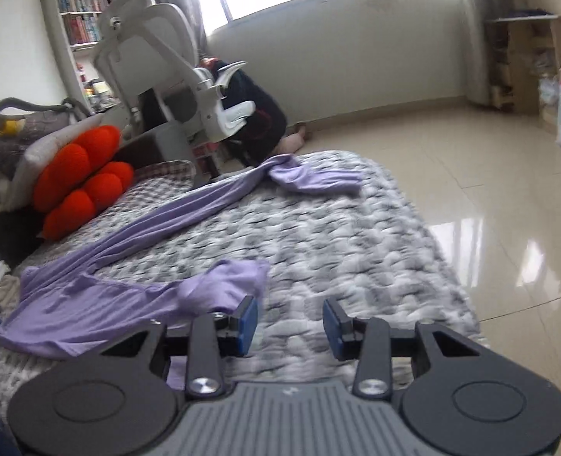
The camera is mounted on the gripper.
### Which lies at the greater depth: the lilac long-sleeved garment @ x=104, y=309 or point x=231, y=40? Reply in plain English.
The more distant is point x=231, y=40.

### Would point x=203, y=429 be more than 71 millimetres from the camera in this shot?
No

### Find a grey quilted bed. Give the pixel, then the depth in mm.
x=325, y=248, 228 millimetres

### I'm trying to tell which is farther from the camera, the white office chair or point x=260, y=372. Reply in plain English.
The white office chair is more distant.

